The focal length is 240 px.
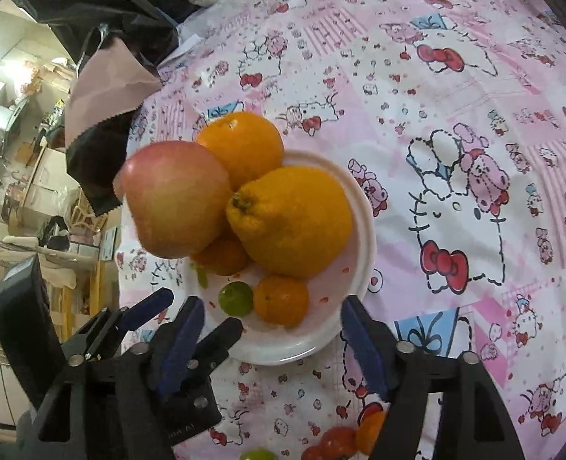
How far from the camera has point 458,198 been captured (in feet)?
0.510

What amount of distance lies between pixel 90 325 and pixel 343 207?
0.744 ft

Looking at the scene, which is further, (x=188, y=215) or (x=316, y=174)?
(x=316, y=174)

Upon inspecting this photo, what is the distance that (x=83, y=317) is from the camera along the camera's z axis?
3.700 feet

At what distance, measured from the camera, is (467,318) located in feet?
0.425

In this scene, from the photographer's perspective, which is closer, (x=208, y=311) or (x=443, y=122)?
(x=443, y=122)

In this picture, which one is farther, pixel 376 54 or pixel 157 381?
pixel 376 54

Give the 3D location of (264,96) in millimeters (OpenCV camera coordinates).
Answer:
(-24, -183, 295)

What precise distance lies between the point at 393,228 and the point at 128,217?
0.446m

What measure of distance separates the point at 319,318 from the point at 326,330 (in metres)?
0.018

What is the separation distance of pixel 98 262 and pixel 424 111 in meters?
1.723

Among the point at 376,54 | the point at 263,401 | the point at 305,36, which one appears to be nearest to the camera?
the point at 263,401

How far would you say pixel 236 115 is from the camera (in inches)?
7.31

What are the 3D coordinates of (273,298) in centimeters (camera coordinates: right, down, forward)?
(-0.7, 5.2, 18.0)

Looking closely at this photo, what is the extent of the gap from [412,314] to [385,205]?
0.291 feet

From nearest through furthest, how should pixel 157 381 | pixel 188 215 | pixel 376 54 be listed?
pixel 157 381 < pixel 188 215 < pixel 376 54

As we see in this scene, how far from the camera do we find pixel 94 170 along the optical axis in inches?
15.59

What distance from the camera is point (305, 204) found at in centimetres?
14.5

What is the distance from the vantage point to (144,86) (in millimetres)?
438

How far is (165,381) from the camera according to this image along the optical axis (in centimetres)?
6.3

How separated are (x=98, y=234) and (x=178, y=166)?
224.5cm

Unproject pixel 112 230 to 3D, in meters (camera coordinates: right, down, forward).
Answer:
(-1.320, -0.004, 1.546)

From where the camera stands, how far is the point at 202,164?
136mm
